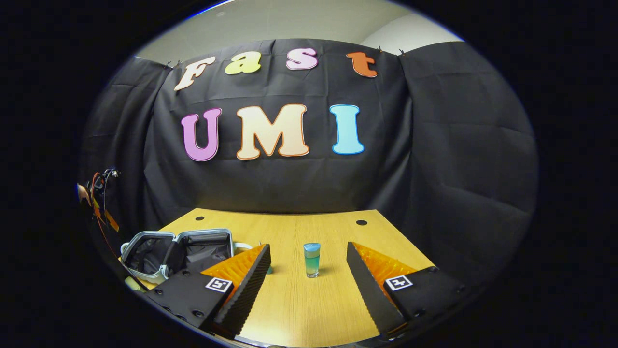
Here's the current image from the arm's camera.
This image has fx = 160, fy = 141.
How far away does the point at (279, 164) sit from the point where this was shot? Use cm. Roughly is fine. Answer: 78
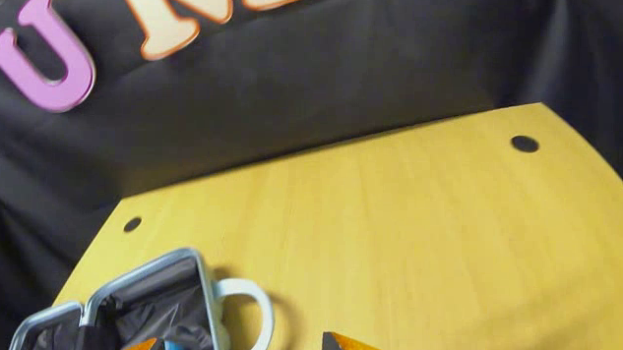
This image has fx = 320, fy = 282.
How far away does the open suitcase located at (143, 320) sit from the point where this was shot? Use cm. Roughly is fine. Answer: 40
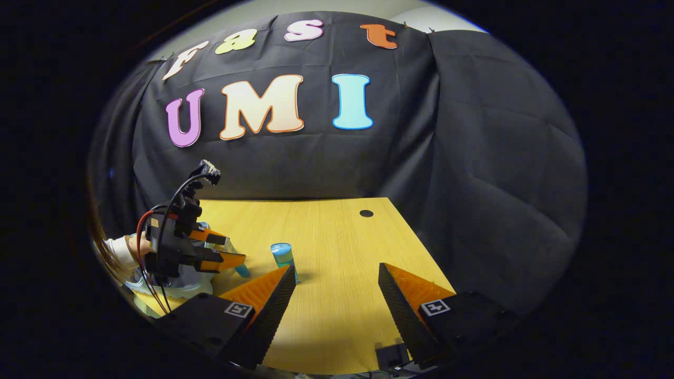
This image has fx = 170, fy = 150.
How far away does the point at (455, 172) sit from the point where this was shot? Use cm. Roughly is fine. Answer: 68
